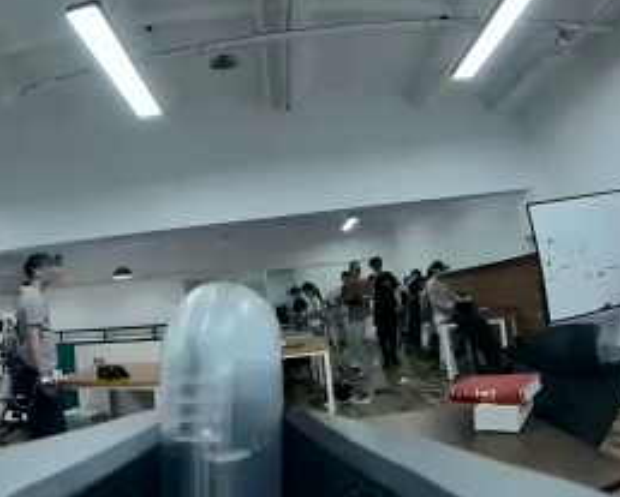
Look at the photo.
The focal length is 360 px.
Q1. Tell me the distance between the camera and the point at 114,385.
A: 2.4 m B: 3.9 m
A1. A

Q2. Which sits further from the lens, the point at 467,262 or the point at 431,193?
A: the point at 467,262 B: the point at 431,193
A2. A

Q3. Next: the point at 106,291 or the point at 424,169, which is closer to the camera?
A: the point at 424,169 B: the point at 106,291
A3. A

Q4. How far does the camera sit from the point at 128,222?
A: 3.6 m B: 2.3 m
A4. A

